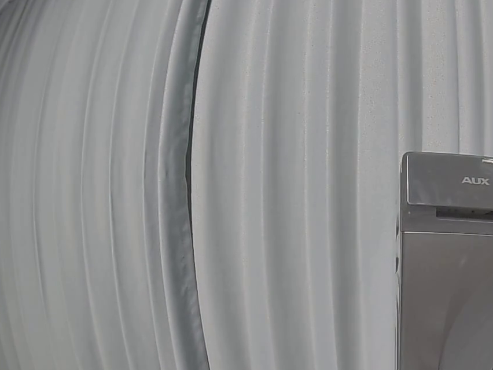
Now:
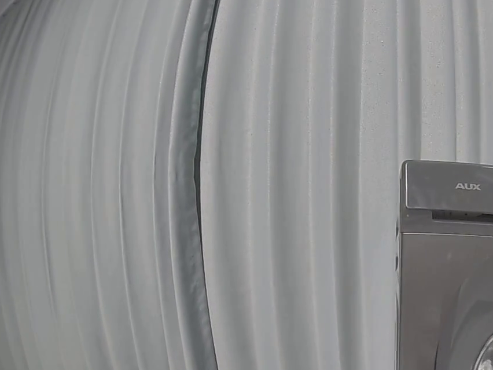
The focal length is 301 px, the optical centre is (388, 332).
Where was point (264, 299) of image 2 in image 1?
[258, 302]
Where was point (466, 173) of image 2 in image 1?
[472, 166]
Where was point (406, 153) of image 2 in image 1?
[406, 148]
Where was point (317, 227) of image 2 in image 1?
[313, 227]
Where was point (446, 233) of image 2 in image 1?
[451, 232]
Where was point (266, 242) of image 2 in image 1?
[260, 243]
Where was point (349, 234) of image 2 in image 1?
[346, 234]
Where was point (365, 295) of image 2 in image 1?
[364, 298]
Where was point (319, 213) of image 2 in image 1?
[315, 211]
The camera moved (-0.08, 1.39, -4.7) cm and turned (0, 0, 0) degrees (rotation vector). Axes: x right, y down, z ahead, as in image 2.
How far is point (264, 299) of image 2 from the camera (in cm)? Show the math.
In image 1: (258, 302)
Lens distortion: too large to triangulate
Estimated depth ≈ 96.8 cm
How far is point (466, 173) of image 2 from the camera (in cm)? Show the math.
In image 1: (472, 166)
Lens distortion: too large to triangulate
Estimated depth ≈ 47.0 cm
